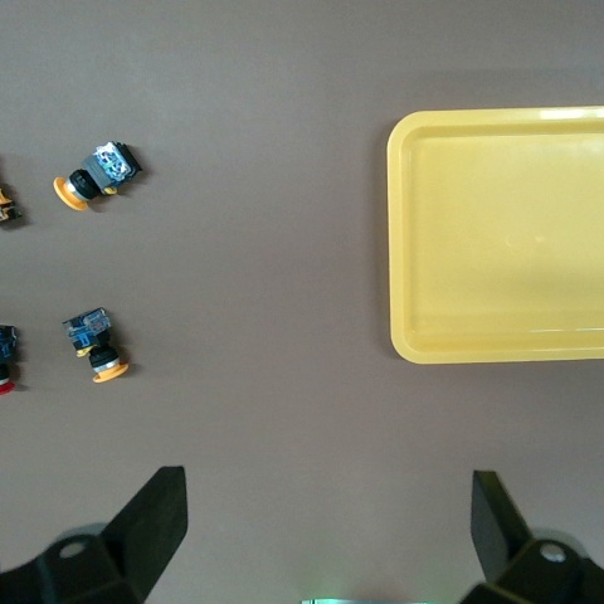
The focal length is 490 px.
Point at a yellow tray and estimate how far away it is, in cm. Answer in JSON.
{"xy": [551, 346], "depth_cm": 54.1}
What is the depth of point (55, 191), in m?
0.521
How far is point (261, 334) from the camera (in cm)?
56.4
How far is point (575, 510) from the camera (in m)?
0.626
